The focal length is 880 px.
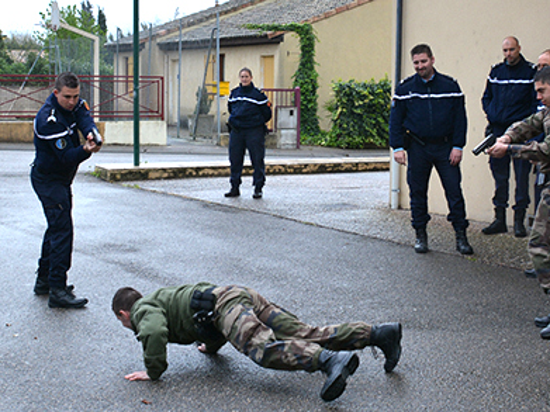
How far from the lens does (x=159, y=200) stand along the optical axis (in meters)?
11.9

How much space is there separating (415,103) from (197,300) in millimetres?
4201

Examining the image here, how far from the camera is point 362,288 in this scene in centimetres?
675

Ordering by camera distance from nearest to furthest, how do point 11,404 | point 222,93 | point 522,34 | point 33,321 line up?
point 11,404 < point 33,321 < point 522,34 < point 222,93

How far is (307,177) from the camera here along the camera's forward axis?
1539 centimetres

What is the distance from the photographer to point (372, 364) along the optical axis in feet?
16.0

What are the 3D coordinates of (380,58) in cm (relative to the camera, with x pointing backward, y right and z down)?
(-2747, 328, -460)

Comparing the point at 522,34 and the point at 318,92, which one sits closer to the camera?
the point at 522,34

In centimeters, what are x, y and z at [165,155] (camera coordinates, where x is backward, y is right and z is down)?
(-2014, -250, -116)

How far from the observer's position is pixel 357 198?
12155 mm

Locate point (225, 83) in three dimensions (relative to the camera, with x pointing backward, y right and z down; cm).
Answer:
(-2399, -134, -332)

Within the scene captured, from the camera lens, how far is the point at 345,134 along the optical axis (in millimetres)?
23499

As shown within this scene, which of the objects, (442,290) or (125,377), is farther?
(442,290)

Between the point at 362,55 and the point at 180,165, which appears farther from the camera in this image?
the point at 362,55

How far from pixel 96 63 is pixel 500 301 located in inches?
804

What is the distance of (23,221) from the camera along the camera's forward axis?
9.90 m

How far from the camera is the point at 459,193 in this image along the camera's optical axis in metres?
8.23

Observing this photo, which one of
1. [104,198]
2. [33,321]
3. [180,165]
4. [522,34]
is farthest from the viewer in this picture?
[180,165]

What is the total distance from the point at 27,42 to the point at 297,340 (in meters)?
45.4

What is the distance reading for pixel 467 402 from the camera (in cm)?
431

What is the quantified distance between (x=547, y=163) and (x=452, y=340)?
1.31 m

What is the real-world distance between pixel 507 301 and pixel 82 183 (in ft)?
29.0

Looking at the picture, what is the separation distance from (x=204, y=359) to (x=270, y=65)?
922 inches
